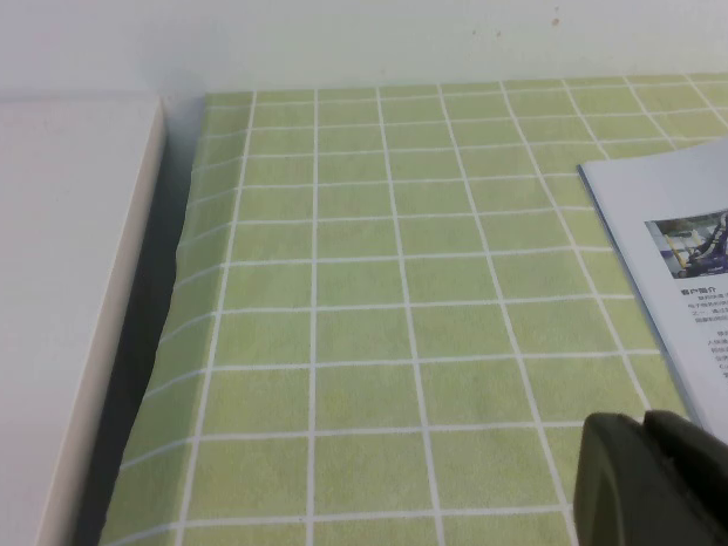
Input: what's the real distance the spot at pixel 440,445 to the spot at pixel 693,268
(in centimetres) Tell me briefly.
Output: Roughly 18.9 centimeters in a straight line.
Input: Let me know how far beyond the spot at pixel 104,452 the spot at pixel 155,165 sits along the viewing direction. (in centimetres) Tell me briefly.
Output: 16.5 centimeters behind.
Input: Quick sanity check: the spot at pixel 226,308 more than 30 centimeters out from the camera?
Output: Yes.
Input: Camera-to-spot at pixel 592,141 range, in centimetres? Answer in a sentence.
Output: It's about 50.6 centimeters away.
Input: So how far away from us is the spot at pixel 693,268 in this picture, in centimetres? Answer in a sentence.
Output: It's about 39.2 centimeters away.
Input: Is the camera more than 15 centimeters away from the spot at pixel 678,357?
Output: Yes.
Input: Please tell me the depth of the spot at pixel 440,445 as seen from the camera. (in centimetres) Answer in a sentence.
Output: The depth is 30.2 centimeters.
